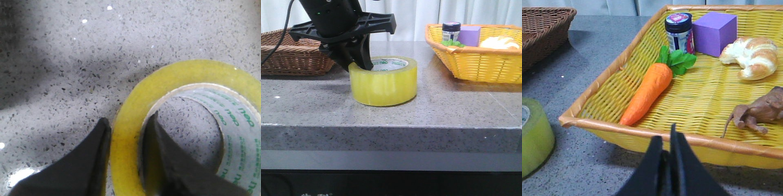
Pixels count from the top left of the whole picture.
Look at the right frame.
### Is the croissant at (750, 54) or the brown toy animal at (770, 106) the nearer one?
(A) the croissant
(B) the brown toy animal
B

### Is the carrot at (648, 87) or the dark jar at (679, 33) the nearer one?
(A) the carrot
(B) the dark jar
A

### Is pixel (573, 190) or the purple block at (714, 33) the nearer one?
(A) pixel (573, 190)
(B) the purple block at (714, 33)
A

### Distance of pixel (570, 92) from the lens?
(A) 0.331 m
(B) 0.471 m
B

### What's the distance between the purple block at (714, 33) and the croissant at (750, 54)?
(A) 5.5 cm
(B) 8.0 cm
B

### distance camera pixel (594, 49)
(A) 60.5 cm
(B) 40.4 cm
A

